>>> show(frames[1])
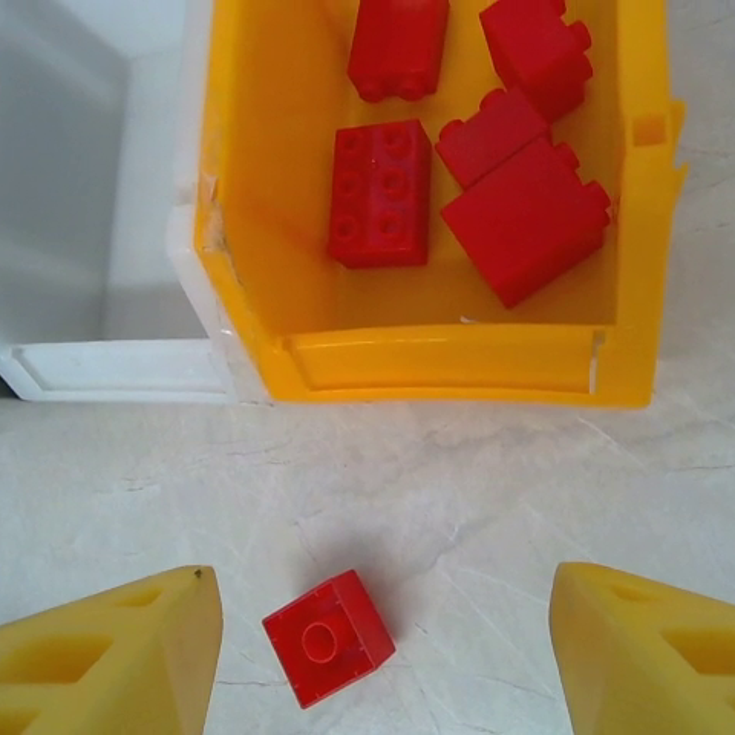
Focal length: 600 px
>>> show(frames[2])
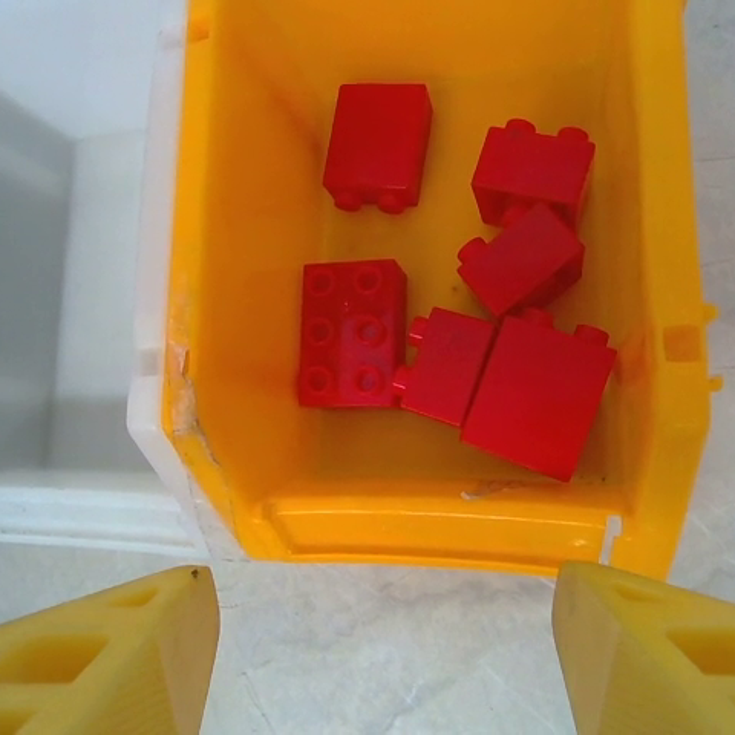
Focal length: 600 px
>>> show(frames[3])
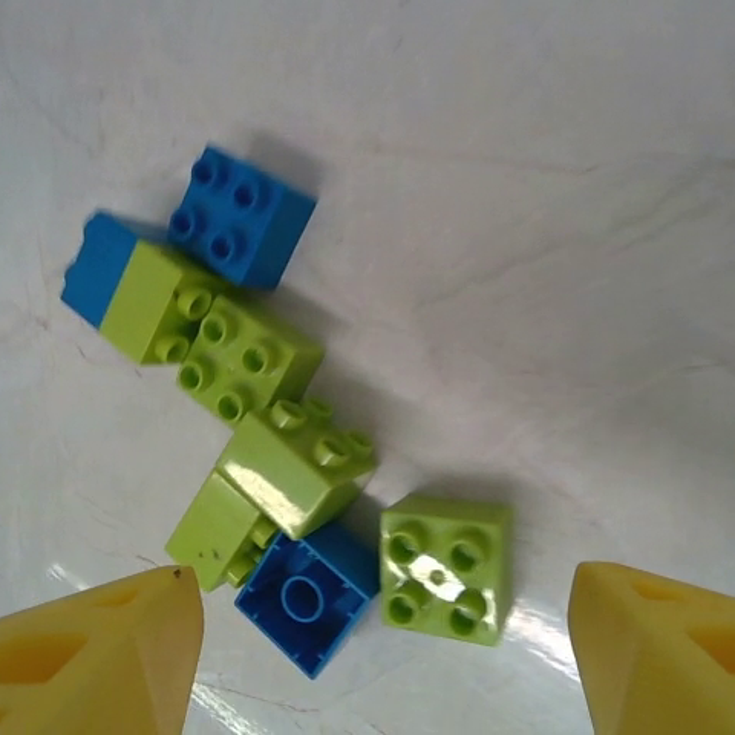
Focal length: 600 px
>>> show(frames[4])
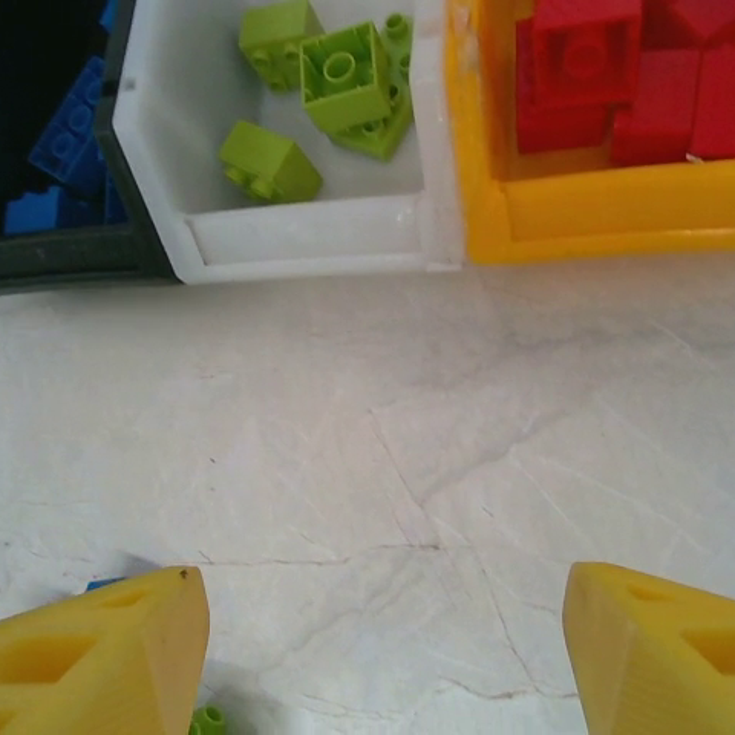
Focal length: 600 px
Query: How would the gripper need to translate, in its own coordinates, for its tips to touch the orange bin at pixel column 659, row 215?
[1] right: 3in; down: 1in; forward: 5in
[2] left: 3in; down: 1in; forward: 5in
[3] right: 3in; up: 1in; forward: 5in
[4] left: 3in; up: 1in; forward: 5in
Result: [3]
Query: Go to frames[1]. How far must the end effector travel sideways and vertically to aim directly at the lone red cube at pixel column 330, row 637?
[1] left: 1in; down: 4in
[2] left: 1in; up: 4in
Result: [1]
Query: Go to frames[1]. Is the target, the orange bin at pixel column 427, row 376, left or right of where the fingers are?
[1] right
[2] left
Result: [1]
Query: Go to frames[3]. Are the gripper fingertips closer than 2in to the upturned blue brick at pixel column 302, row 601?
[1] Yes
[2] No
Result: [2]
